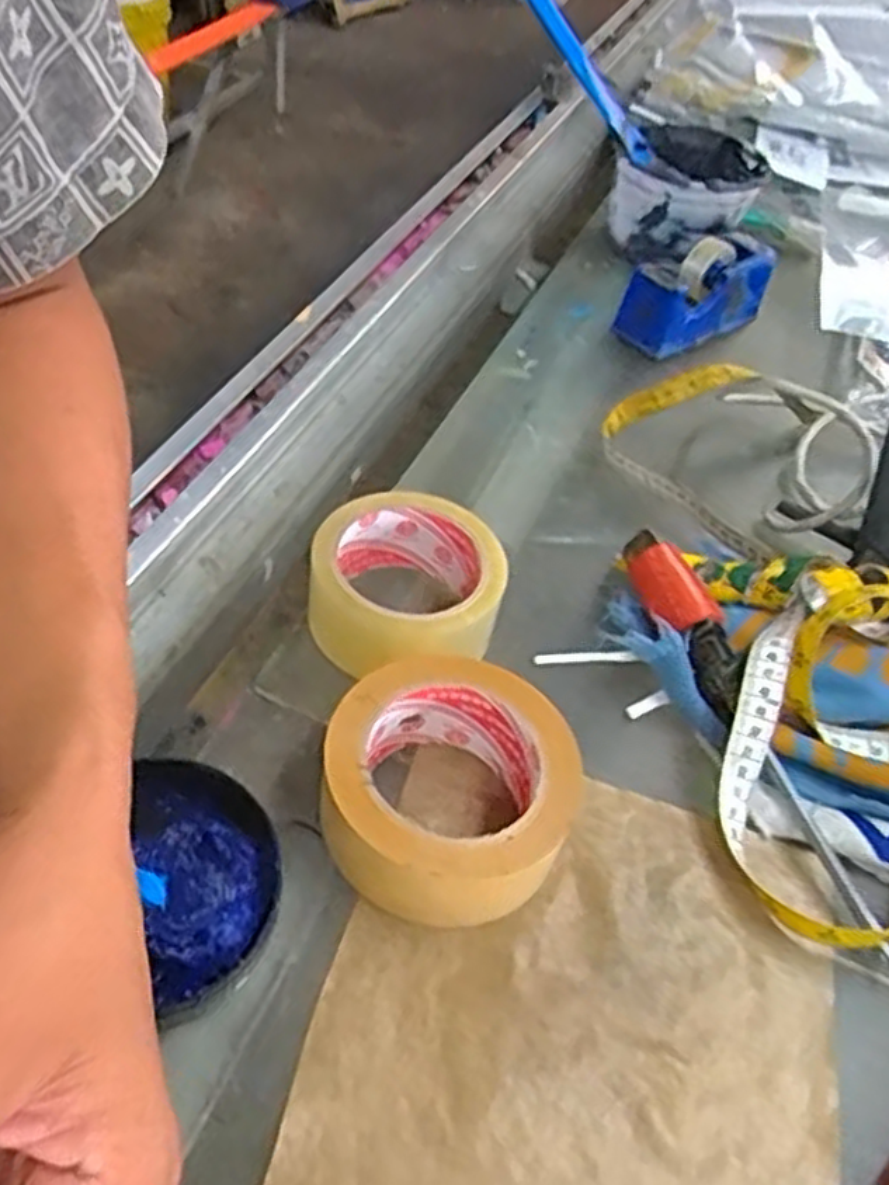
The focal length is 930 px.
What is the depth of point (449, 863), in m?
0.400
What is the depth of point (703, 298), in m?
0.710
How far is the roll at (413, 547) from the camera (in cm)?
50.3
